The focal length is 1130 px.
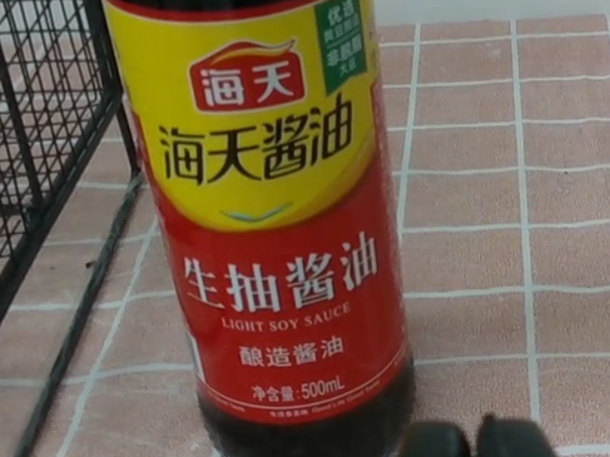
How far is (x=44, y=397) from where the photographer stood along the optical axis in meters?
0.374

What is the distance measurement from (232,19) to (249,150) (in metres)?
0.032

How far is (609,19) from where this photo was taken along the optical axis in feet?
1.884

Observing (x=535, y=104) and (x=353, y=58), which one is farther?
(x=535, y=104)

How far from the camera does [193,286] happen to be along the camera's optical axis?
0.931ft

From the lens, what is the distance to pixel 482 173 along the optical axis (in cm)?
46.3

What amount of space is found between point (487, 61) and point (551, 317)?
201 mm

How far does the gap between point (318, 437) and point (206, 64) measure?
0.116m

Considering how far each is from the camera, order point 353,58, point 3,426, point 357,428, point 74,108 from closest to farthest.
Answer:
point 353,58
point 357,428
point 3,426
point 74,108

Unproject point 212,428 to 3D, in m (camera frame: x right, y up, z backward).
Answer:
(-0.025, -0.056, -0.322)

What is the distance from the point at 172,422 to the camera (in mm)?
359

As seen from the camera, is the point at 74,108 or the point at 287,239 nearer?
the point at 287,239

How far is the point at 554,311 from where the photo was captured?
15.12 inches

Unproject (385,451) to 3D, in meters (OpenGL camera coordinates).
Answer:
(0.023, -0.064, -0.324)

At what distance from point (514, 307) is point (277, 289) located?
5.45 inches

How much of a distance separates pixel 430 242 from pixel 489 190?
41 millimetres

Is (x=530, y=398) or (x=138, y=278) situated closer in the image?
(x=530, y=398)

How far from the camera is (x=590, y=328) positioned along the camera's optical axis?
0.375 m

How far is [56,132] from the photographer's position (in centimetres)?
48.6

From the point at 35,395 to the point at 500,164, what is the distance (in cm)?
20.6

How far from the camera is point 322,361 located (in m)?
0.292

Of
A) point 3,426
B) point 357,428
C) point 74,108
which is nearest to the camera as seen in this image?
point 357,428

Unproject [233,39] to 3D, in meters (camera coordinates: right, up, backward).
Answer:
(-0.014, 0.038, -0.234)
